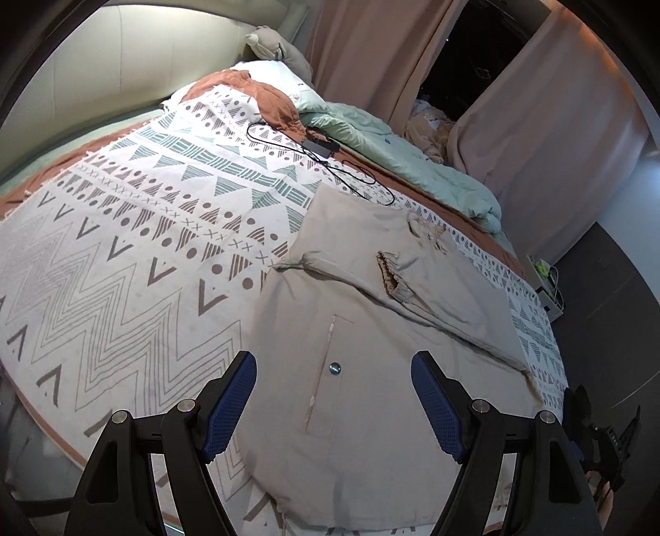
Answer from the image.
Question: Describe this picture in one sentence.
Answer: A beige garment is spread out on a bed with a patterned cover, with two gripper jaws in the foreground and pinkish curtains behind.

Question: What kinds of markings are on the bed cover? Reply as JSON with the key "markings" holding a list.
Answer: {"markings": ["zigzags", "triangles", "dots", "V shapes"]}

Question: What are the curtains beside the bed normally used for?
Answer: They are used to cover a window and block light or give privacy.

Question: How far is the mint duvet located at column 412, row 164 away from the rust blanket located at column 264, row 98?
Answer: 0.732 m

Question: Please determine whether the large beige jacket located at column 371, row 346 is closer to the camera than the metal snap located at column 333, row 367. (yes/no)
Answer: no

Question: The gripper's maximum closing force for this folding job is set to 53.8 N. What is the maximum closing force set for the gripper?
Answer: 53.8 N

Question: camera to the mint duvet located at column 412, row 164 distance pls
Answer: 1.056 m

